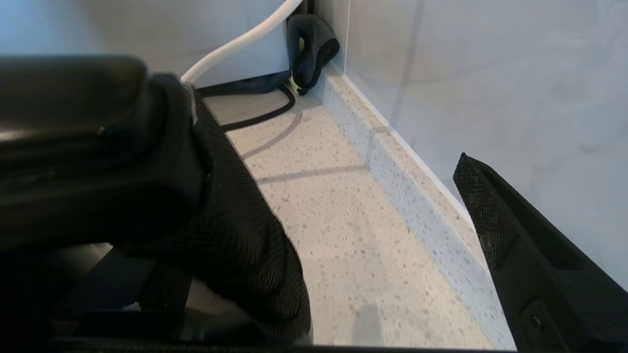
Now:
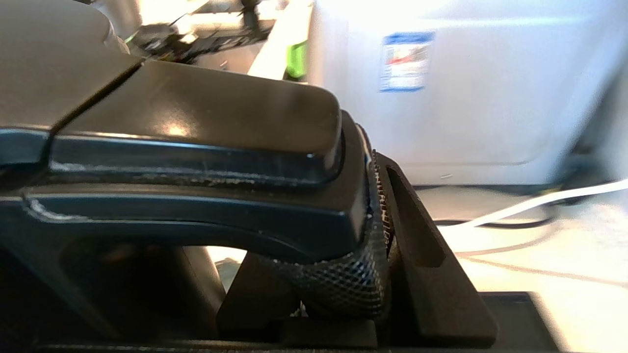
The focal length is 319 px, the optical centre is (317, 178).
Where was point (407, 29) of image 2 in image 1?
out of view
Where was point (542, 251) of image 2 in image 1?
[273, 148]
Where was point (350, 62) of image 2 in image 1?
out of view
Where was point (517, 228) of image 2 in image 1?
[247, 127]
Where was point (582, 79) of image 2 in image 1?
out of view
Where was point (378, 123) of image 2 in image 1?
out of view
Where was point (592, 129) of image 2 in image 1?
out of view
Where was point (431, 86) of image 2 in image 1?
out of view
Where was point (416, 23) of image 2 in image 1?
out of view
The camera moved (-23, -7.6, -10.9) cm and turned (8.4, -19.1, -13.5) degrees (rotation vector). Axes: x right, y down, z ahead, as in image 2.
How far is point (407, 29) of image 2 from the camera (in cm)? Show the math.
Same point in image 1: out of view, so can't triangulate
Depth: about 33.4 cm
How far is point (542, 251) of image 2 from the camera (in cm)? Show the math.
Same point in image 1: (273, 148)
Lens distortion: small
With the camera's turn undone = (273, 148) rotated by (-8.4, 19.1, 13.5) degrees = (382, 198)
Parallax in x = 382 - 542 = -160 px
Pixels from centre = 382 - 317 = 65 px
Depth = (focal length * move right - pixels from centre * move ahead) / parallax = (319 * (-23) - 65 * (-10.9)) / (-160) = (-7337 - (-708.5)) / (-160) = -6628.5 / (-160) = 41.4 cm
